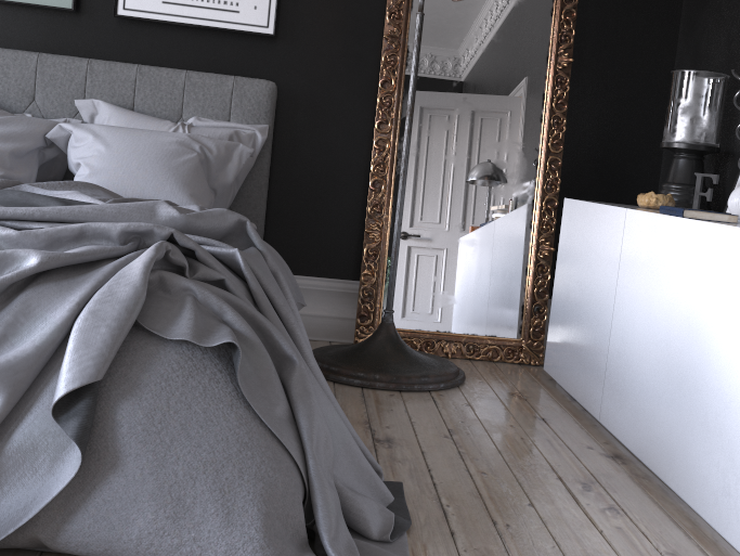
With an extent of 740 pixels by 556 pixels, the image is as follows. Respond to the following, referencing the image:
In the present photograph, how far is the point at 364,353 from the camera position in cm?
432

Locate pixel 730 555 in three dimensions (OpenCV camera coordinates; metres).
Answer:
(0.98, 0.76, 2.56)

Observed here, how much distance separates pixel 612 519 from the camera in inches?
109

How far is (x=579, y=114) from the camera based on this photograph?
16.5ft

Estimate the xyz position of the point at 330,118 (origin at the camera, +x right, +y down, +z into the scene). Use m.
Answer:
(-0.20, -0.82, 4.96)

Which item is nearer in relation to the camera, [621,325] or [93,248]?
[93,248]

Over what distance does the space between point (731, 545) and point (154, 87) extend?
3374 millimetres

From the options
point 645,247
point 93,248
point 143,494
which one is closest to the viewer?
point 143,494

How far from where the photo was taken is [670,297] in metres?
3.11

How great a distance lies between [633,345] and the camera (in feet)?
11.2

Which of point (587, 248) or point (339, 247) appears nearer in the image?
point (587, 248)

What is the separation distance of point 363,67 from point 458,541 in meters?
3.01

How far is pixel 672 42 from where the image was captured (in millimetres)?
5007

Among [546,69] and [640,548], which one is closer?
[640,548]

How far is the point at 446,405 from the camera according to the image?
12.9 ft

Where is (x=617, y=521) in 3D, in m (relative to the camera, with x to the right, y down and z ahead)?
(0.72, 0.71, 2.75)

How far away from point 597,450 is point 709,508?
81 cm

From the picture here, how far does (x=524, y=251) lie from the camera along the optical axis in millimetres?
4933

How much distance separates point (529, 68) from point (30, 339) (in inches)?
132

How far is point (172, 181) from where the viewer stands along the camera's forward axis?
165 inches

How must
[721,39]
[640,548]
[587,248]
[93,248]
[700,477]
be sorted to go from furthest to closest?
[721,39] > [587,248] > [700,477] > [640,548] > [93,248]

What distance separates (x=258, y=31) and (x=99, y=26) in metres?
0.78

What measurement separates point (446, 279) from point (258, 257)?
2.30 m
